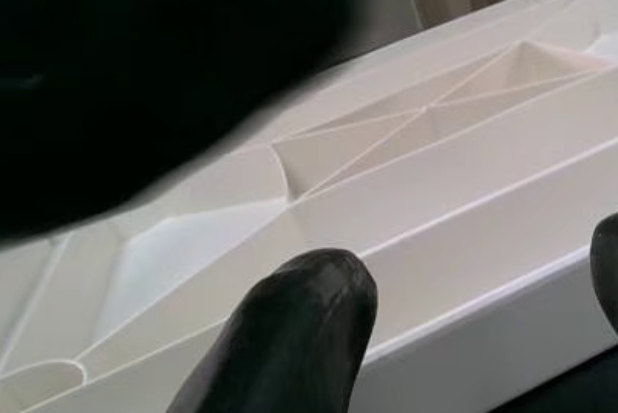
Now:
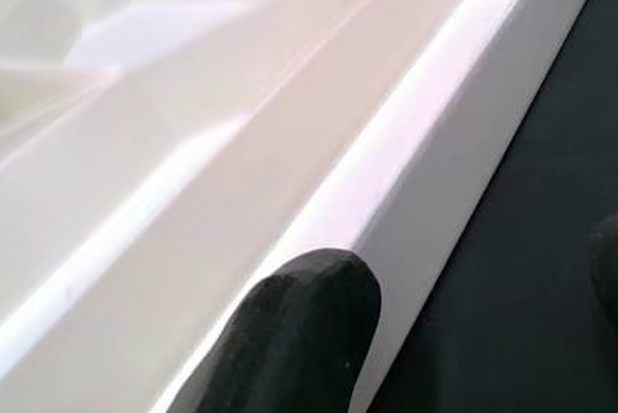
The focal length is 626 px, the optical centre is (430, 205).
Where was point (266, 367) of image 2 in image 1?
on the gripper
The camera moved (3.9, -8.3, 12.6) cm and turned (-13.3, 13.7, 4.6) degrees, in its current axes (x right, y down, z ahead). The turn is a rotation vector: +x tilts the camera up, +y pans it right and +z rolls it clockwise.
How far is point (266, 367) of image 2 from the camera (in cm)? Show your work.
Match in image 1: it moves with the camera, so can't triangulate
Estimated depth ≈ 6.6 cm
